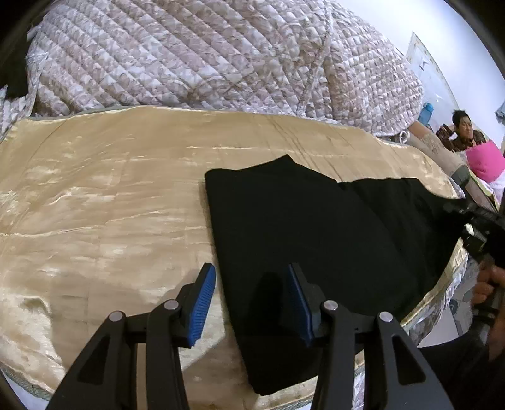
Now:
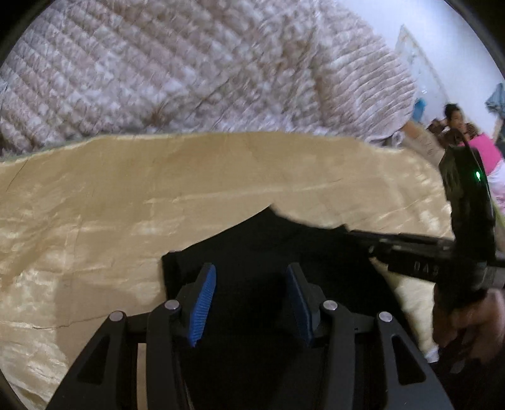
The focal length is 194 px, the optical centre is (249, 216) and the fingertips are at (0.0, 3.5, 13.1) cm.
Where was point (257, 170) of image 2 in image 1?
[277, 138]
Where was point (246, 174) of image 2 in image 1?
[268, 139]
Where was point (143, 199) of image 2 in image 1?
[184, 146]
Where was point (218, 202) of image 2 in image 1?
[247, 153]
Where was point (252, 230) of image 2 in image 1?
[271, 177]
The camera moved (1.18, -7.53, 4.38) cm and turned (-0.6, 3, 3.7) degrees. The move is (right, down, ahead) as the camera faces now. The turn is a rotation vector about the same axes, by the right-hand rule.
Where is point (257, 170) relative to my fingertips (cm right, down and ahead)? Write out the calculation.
In image 1: (277, 138)
Lens distortion: too large to triangulate
Estimated depth ≈ 27.1 cm
Right of the camera = (x - centre x) · depth / focal length = (257 - 249) · 27.1 / 194 = 1.1 cm
Down from the camera = (y - centre y) · depth / focal length = (170 - 216) · 27.1 / 194 = -6.4 cm
From the fingertips = (right, down, depth) - fingertips = (1.1, -6.4, 27.1) - (0.0, 3.5, 13.1) = (1.1, -9.9, 14.0) cm
If I closed now, would that point be between the fingertips? no
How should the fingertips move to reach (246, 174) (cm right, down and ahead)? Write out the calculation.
In image 1: (268, 139)
Lens distortion: too large to triangulate
Estimated depth ≈ 26.1 cm
Right of the camera ≈ -0.5 cm
Down from the camera ≈ -5.8 cm
From the fingertips = (right, down, depth) - fingertips = (-0.5, -5.8, 26.1) - (0.0, 3.5, 13.1) = (-0.5, -9.3, 13.0) cm
If I closed now, would that point be between the fingertips? no
